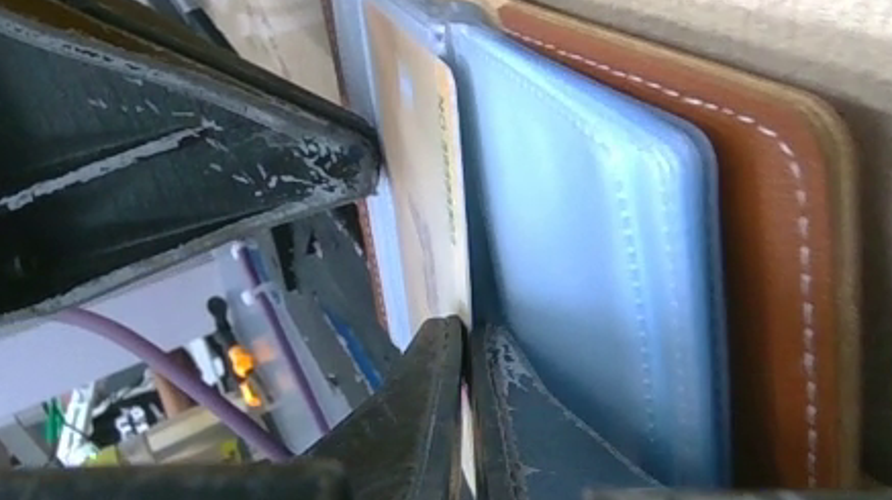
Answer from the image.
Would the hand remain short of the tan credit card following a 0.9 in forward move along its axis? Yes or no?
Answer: Yes.
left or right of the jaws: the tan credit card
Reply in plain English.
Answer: From the hand's current position, the tan credit card is to the left.
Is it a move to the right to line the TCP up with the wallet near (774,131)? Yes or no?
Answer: Yes.
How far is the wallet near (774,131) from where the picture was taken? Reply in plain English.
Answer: The distance from the camera to the wallet near (774,131) is 3.2 in.
